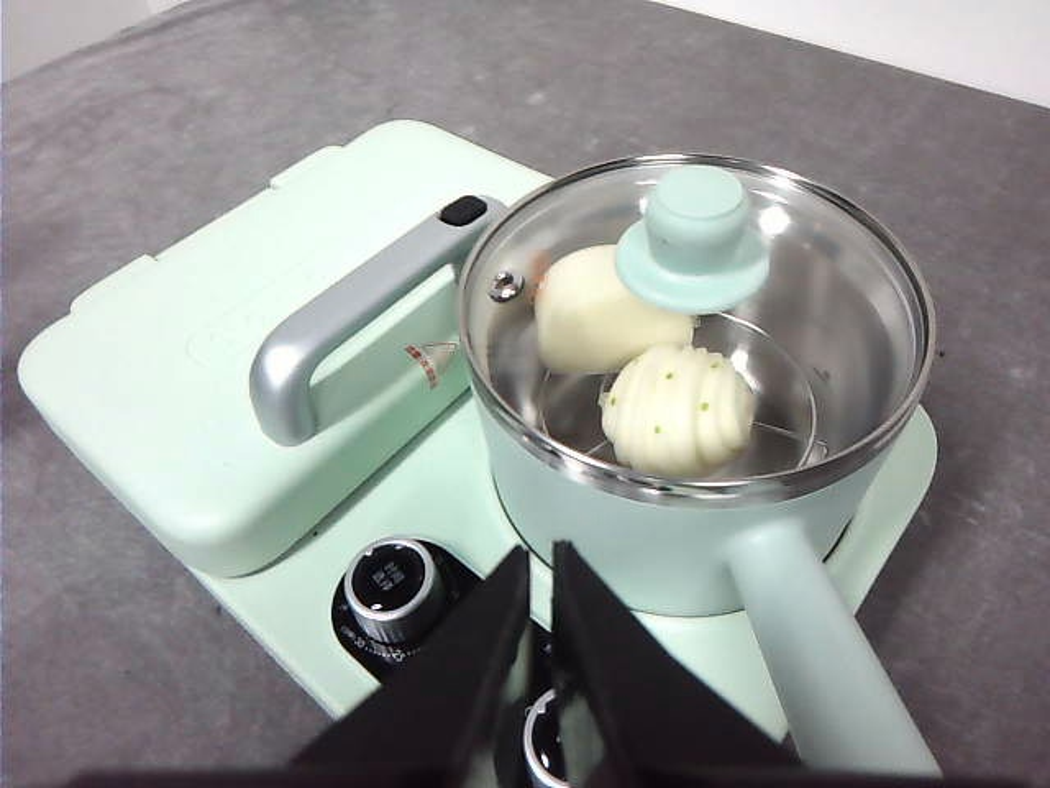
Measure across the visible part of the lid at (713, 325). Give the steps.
Real size ≈ 15.4 cm
Edges: (461, 325), (932, 325)
Size in the image = 932 − 461 = 471 px
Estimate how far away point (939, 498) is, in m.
0.358
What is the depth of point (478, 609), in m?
0.097
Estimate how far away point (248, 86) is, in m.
0.662
